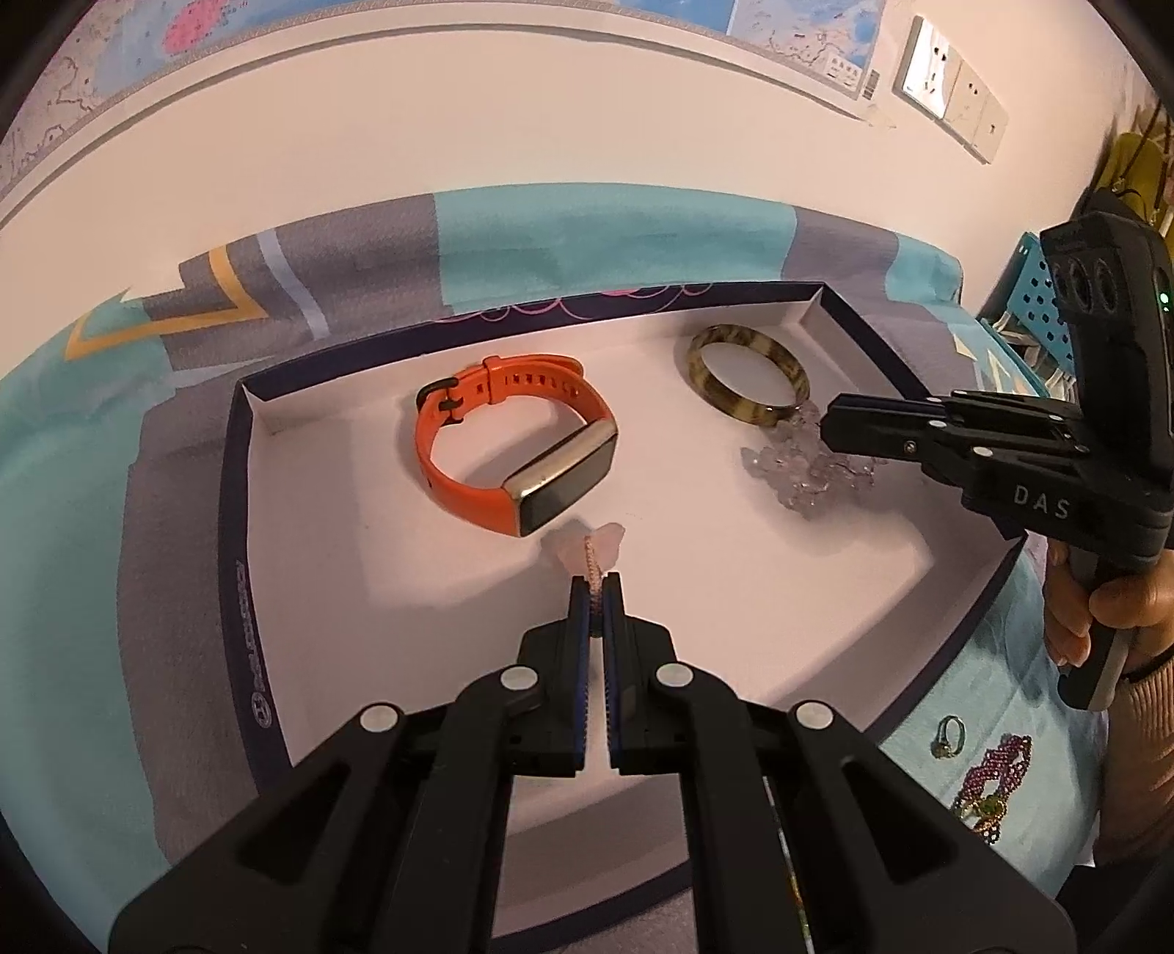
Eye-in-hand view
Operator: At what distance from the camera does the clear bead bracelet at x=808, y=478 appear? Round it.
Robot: Roughly 17 centimetres.
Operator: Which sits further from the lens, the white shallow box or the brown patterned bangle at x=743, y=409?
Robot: The brown patterned bangle.
